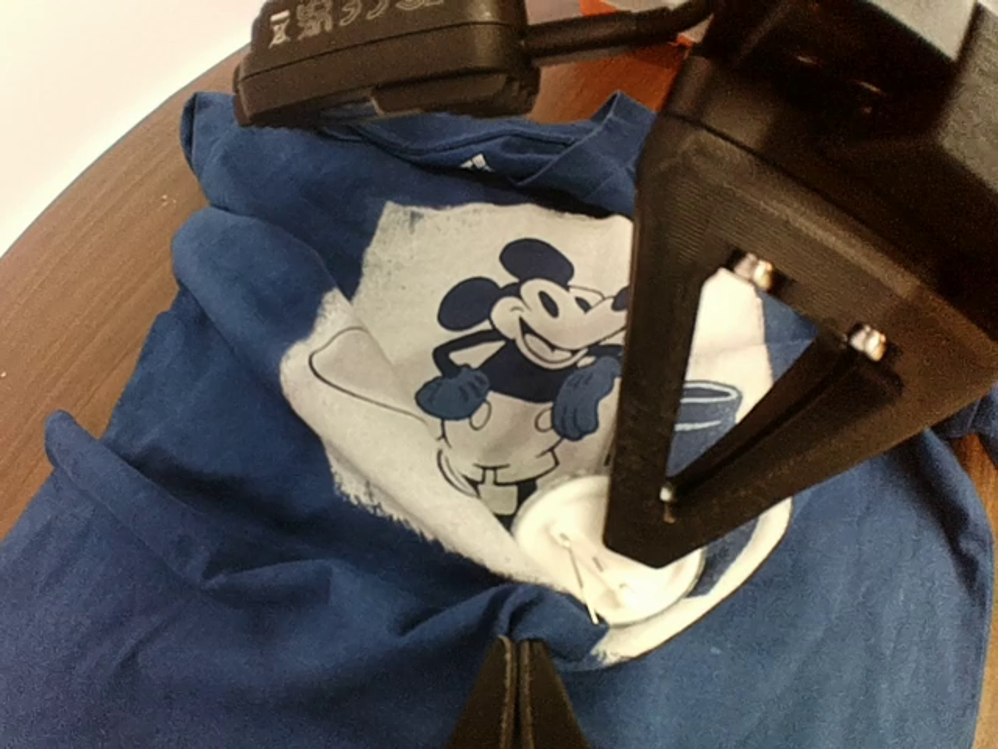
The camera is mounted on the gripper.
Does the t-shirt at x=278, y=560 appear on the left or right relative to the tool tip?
Left
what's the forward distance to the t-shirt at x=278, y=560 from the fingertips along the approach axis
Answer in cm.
4.4 centimetres
